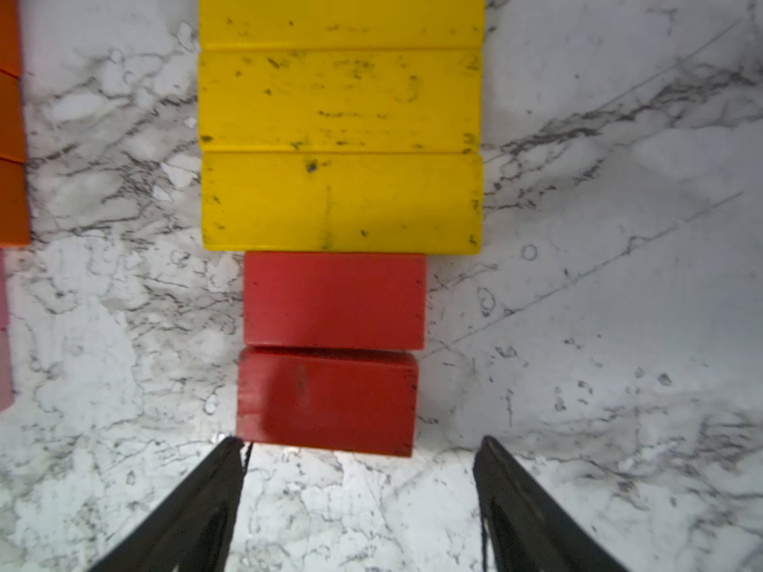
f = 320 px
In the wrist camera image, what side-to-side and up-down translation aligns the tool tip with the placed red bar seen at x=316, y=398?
15mm left / 11mm up.

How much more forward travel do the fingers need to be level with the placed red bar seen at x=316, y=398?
12mm.

